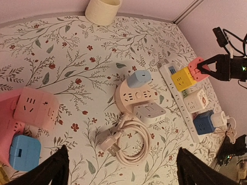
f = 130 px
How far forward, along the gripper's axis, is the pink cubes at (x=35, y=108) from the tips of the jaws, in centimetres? 8.2 centimetres.
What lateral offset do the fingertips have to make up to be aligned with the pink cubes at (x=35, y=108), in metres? Looks like 0.137 metres left.
